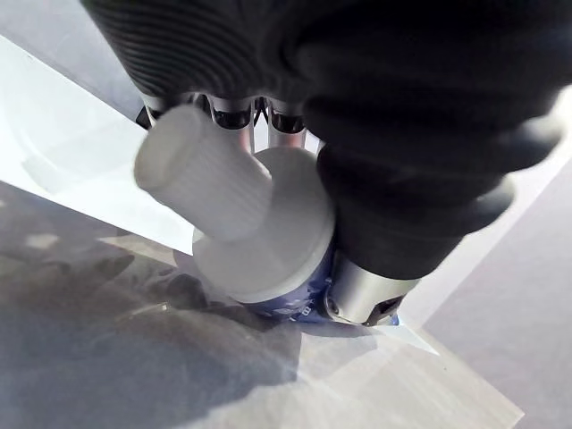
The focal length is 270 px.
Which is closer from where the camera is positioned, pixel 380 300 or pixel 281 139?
pixel 380 300

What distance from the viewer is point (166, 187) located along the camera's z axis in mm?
61

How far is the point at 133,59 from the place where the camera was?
0.203 feet

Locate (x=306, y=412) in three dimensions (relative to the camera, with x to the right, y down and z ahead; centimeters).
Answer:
(0.5, 7.8, 11.0)

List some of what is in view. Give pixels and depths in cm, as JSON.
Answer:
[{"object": "white ribbed cap", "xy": [204, 174], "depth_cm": 6.7}]

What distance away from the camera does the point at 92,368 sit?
122mm

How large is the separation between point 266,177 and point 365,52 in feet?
0.131

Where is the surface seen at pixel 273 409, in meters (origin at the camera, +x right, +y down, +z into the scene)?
(-0.007, 0.070, 0.101)

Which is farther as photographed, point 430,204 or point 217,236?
point 217,236

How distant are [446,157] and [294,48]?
31 millimetres

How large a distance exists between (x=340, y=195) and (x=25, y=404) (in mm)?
118

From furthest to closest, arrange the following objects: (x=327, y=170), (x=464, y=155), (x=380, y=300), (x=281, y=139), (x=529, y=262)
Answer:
(x=529, y=262)
(x=281, y=139)
(x=380, y=300)
(x=327, y=170)
(x=464, y=155)

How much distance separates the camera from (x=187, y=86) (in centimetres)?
6.4

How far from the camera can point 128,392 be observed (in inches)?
4.33

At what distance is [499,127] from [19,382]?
15.2cm

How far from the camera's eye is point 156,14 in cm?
5.2

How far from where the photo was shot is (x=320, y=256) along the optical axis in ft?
0.245

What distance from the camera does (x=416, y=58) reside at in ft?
0.110
